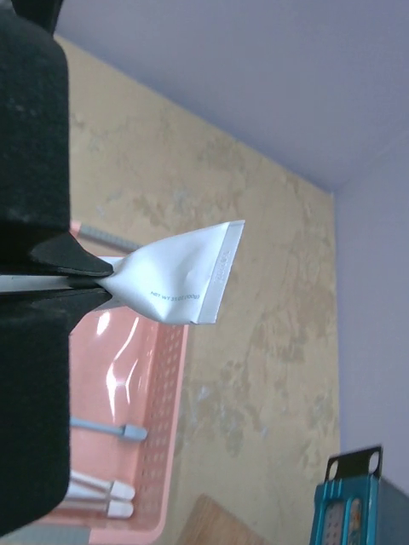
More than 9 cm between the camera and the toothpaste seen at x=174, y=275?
Yes

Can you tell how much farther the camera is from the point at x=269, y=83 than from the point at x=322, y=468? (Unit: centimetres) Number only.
19.4

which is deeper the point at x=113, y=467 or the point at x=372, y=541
point at x=113, y=467

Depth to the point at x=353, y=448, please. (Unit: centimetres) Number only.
53.2

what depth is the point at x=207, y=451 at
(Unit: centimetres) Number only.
45.0

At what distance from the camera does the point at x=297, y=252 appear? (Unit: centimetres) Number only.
70.9

